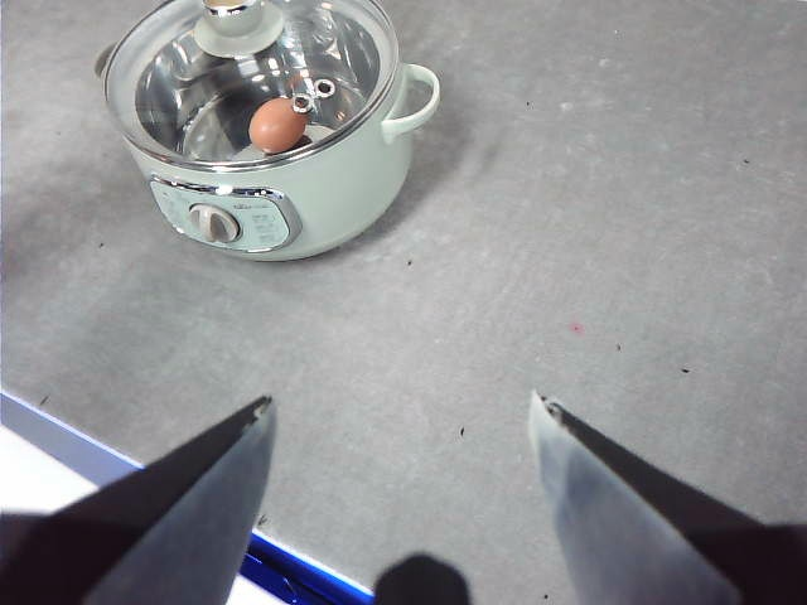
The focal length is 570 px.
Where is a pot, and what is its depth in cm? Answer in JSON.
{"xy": [334, 195], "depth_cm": 45.2}
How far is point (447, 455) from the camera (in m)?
0.431
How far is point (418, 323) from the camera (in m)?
0.488
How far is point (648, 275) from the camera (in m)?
0.498
